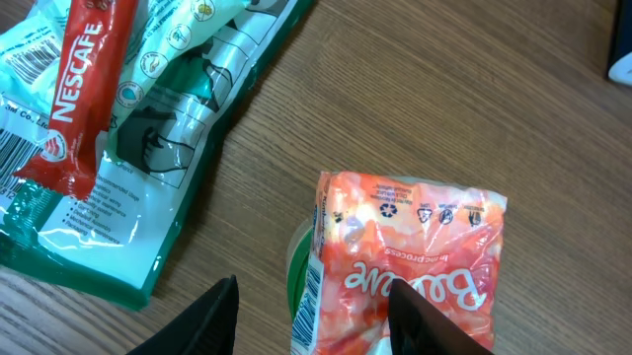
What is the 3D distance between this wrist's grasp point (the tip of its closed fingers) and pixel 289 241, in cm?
9.9

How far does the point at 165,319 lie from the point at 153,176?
0.084m

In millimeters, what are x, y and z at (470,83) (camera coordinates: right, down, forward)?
(106, -63, 214)

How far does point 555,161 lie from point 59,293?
0.320m

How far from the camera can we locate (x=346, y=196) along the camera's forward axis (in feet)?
0.289

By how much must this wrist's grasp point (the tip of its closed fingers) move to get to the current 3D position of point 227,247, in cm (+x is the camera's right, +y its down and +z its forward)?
(-5.0, 0.7, 9.6)

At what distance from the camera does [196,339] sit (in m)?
0.064

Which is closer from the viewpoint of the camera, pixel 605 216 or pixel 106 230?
pixel 106 230

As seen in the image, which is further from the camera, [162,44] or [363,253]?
[162,44]

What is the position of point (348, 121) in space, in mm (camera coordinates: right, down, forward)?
(22, -35, 204)

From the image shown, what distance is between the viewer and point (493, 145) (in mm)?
212

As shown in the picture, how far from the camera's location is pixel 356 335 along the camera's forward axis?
0.085 meters

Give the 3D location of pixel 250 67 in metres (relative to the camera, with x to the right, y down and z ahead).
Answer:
(-0.037, -0.064, 0.187)

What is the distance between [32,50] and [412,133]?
210 mm

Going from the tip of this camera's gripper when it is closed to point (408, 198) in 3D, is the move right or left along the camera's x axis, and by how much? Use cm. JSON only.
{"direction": "right", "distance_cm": 2.6}

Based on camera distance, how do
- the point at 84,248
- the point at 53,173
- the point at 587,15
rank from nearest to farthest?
the point at 53,173, the point at 84,248, the point at 587,15

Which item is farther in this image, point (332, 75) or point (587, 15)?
point (587, 15)

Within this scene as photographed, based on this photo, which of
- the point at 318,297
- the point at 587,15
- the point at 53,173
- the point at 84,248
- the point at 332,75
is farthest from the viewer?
the point at 587,15

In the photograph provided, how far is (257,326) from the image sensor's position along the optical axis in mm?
188

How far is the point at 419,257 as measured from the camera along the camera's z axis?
8.7 cm

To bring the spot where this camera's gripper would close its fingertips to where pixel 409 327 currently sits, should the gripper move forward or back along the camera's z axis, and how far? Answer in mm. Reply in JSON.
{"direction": "back", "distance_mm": 20}

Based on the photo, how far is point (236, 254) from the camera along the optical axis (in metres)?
0.190

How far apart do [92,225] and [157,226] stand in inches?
1.34

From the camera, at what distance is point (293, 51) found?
205mm

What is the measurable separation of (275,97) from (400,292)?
0.491ft

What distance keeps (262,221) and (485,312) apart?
0.432 ft

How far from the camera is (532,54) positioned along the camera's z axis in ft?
0.724
